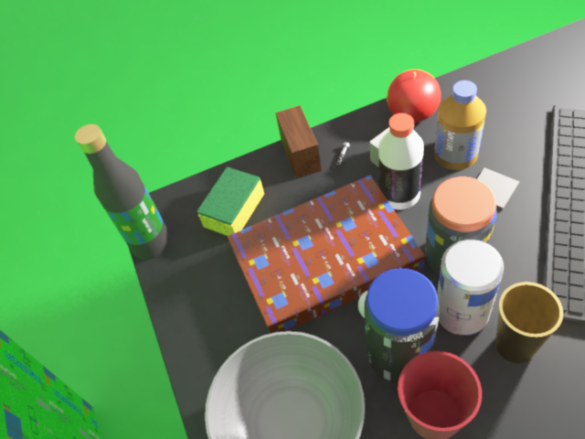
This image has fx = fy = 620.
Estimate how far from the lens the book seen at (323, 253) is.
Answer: 808 millimetres.
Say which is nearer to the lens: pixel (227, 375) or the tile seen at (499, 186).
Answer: Pixel (227, 375).
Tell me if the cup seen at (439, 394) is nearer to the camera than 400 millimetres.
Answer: No.
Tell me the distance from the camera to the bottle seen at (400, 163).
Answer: 793 millimetres.
